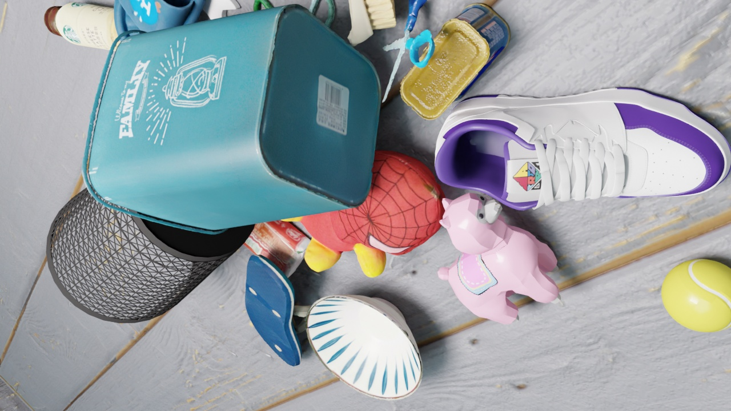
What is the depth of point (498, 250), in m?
0.514
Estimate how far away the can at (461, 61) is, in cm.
48.4
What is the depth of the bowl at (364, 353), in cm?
72.4
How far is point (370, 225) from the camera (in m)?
0.552
